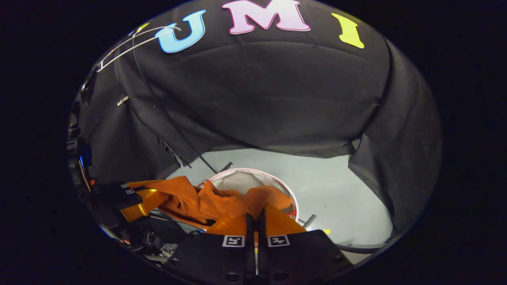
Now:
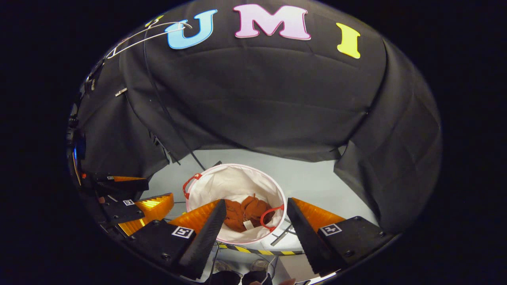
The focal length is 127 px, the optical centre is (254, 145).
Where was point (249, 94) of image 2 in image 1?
[253, 92]
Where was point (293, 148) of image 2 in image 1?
[305, 145]
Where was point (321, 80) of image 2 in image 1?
[327, 72]
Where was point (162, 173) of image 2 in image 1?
[175, 176]
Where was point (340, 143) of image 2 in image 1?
[354, 137]
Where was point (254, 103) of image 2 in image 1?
[260, 101]
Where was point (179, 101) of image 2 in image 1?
[183, 105]
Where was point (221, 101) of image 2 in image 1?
[225, 102]
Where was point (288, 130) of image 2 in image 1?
[299, 126]
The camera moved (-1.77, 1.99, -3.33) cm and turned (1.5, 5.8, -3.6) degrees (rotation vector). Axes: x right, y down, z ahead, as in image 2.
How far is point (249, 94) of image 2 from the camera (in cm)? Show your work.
Match in image 1: (253, 92)
Lens distortion: too large to triangulate
Estimated depth ≈ 68.2 cm
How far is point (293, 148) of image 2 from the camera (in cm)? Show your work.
Match in image 1: (305, 145)
Lens distortion: small
Without the rotation = (305, 145) rotated by (-1.5, -5.8, 3.6) degrees = (290, 151)
Disparity in x = 290 - 293 = -3 px, too small to triangulate
Estimated depth ≈ 114.7 cm
